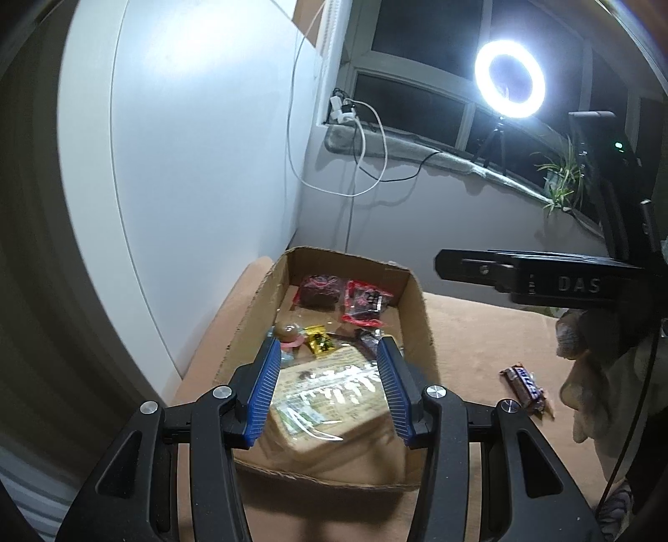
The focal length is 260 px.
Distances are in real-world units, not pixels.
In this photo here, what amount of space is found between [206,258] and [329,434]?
208mm

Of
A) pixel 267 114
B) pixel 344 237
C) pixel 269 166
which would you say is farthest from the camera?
pixel 344 237

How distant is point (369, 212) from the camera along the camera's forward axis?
0.736 m

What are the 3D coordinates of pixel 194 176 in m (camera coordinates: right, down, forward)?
(-0.118, -0.088, 0.191)

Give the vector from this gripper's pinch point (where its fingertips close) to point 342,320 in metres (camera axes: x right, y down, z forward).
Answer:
(0.015, 0.014, 0.153)

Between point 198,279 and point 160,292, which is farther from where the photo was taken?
point 198,279

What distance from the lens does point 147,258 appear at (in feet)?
0.504

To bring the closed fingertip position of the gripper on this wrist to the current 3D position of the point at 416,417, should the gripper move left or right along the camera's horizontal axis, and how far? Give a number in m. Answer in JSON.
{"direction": "right", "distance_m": 0.027}

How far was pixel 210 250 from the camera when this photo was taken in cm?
25.8

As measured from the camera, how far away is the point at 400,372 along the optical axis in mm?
86

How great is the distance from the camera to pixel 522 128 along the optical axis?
1018mm

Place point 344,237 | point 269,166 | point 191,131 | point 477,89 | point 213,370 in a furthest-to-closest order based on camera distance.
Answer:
1. point 477,89
2. point 344,237
3. point 269,166
4. point 213,370
5. point 191,131

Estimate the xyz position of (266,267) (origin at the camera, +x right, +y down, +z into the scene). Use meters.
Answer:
(-0.099, -0.015, 0.400)

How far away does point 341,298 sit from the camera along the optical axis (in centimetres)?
31.1

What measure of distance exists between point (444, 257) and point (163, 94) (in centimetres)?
21.4

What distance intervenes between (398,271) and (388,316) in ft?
0.199

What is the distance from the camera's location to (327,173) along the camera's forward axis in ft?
2.255

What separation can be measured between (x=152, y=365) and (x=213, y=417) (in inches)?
5.80

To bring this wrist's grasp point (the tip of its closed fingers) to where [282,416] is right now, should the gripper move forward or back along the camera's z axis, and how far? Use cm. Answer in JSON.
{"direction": "forward", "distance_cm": 3.9}

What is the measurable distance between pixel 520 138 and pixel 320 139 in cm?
134.2

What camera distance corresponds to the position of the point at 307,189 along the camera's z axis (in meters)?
0.720

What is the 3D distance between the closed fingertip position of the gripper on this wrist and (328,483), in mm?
89

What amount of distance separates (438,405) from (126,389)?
0.840ft

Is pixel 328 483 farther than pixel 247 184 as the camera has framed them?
No

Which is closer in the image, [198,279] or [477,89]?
[198,279]

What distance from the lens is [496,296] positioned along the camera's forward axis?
2.703ft

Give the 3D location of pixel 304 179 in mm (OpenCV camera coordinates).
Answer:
(-70, -274, 686)
